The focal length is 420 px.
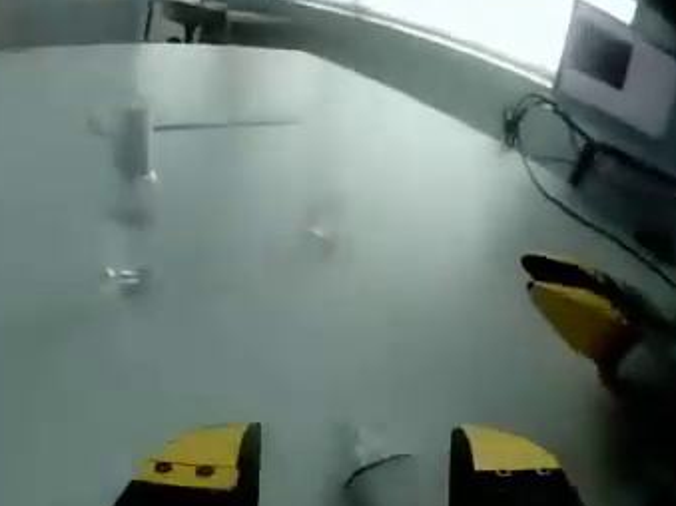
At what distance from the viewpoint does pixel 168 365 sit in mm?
199

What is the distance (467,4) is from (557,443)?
56.68 inches

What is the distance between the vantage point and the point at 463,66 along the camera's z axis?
125.6 cm

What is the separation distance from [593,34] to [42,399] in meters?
1.02

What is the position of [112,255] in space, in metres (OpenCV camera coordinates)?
(-0.151, 0.003, 0.254)

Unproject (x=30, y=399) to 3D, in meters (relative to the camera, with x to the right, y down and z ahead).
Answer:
(-0.146, 0.071, 0.153)

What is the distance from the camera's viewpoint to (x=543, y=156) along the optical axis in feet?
3.38

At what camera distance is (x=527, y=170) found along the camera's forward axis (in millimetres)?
700

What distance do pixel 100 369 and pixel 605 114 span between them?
98.9 cm

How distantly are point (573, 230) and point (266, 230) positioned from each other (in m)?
0.43

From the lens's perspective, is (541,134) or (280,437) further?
(541,134)

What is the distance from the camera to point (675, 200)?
75.3 centimetres

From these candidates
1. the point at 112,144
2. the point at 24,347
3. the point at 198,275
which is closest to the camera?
the point at 24,347

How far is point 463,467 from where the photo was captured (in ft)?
0.29

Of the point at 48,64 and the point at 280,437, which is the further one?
the point at 48,64

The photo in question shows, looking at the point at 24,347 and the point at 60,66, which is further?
the point at 60,66

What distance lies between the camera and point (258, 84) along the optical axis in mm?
712

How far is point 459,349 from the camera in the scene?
0.27 meters

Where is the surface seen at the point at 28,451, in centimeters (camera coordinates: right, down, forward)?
(-13.5, 8.8, 13.2)

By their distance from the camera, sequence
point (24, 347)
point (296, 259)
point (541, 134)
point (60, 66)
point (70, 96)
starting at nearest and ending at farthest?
point (24, 347) < point (296, 259) < point (70, 96) < point (60, 66) < point (541, 134)

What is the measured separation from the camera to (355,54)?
61.57 inches

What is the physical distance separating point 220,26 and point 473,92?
1.05 metres

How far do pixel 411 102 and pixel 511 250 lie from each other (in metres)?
0.59
